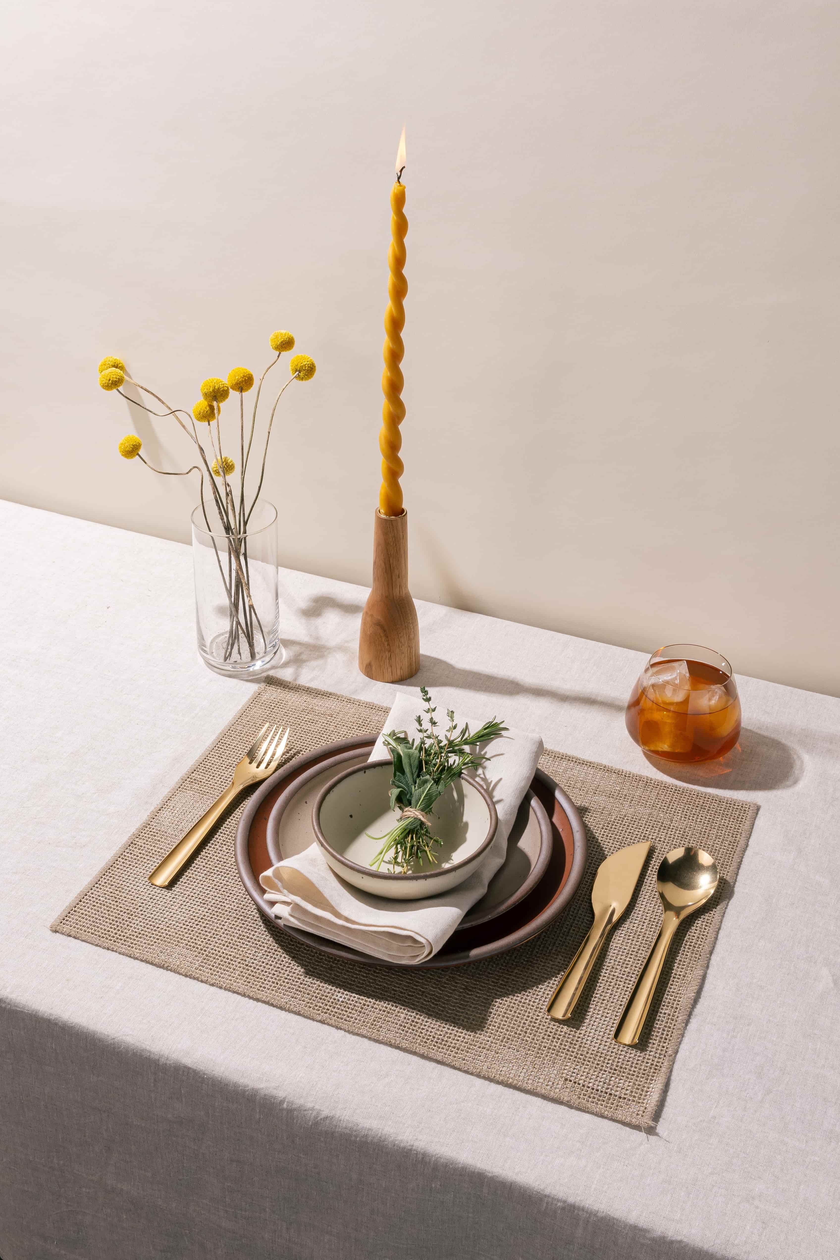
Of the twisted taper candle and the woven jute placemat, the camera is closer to the woven jute placemat.
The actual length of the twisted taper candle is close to 28.0 centimetres.
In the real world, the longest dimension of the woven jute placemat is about 43.7 centimetres.
